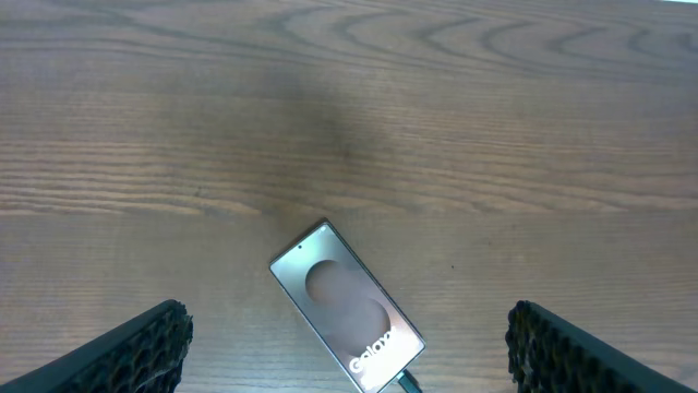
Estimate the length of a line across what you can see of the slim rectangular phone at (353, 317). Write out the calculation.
Actual span ~ 16.3 cm
Edges: (294, 244), (399, 374)
Span in the image = sqrt((399 - 294)**2 + (374 - 244)**2) = 167 px
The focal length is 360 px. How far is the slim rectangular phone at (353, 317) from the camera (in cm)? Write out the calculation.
Distance = focal length * actual span / span in the image = 360 * 16.3 / 167 = 35.1 cm
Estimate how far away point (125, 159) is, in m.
0.377
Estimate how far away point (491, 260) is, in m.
0.396
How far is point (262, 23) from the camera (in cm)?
45.3
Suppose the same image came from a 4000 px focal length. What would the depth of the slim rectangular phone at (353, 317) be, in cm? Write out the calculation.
Distance = focal length * actual span / span in the image = 4000 * 16.3 / 167 = 390.4 cm
